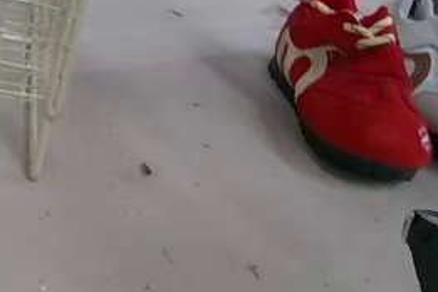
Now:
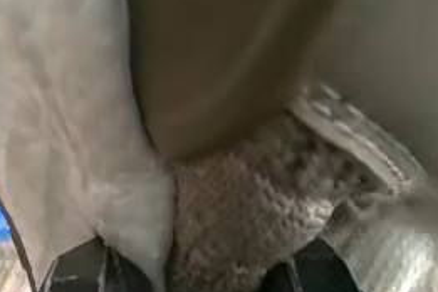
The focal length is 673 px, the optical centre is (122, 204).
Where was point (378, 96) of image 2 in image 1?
out of view
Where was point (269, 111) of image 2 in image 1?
out of view
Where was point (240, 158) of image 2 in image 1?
out of view
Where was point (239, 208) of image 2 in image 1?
out of view
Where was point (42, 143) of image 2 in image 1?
out of view
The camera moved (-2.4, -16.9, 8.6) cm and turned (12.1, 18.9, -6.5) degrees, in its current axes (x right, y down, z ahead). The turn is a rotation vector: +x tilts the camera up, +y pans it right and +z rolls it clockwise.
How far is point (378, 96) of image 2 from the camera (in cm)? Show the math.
Same point in image 1: out of view, so can't triangulate
Depth: about 6.1 cm
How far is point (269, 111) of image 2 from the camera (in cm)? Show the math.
Same point in image 1: out of view, so can't triangulate
Depth: about 6.1 cm
